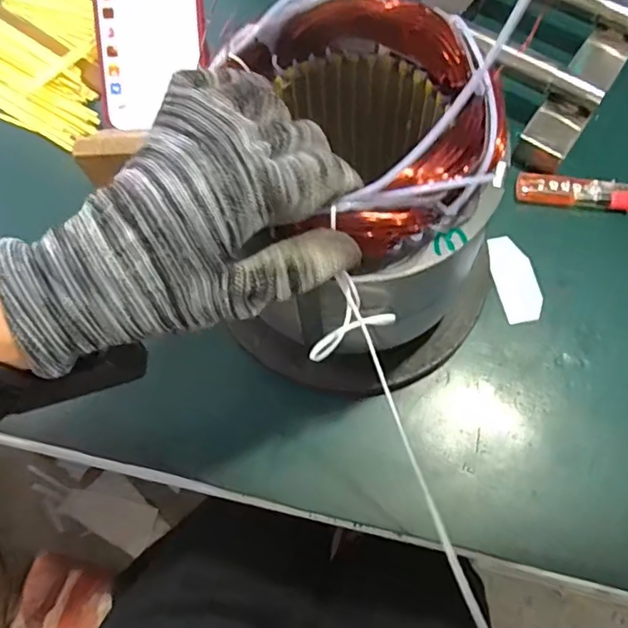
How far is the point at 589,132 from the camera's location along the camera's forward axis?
1.497 ft

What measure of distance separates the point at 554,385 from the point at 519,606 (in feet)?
2.332

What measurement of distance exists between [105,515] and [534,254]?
3.061ft

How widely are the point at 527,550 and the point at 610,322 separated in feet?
0.552

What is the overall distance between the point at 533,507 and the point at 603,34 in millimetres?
394

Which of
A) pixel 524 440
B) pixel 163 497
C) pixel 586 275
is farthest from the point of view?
pixel 163 497

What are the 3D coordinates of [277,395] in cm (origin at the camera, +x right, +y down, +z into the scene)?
(-2.4, 5.5, 37.6)

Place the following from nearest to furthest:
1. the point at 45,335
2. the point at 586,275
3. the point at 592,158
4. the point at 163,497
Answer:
the point at 45,335 → the point at 586,275 → the point at 592,158 → the point at 163,497

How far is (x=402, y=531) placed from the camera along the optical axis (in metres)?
0.343

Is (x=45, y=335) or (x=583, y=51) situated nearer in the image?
(x=45, y=335)

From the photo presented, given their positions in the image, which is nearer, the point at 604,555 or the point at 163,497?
the point at 604,555

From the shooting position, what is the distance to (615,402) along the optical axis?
14.26 inches

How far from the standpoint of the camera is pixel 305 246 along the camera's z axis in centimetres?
22.8

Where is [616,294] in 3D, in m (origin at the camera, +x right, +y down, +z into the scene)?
(0.220, -0.014, 0.393)

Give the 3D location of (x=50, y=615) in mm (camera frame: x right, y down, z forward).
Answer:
(-251, 289, 540)

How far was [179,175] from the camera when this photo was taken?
0.693 ft

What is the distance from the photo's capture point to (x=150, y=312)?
0.216 meters

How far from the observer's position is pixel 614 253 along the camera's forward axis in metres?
0.405

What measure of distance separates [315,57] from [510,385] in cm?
24.0

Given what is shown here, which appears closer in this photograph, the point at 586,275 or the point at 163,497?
the point at 586,275

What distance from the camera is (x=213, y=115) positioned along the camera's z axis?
22.0 centimetres

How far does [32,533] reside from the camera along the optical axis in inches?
40.40

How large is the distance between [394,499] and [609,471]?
0.142 metres
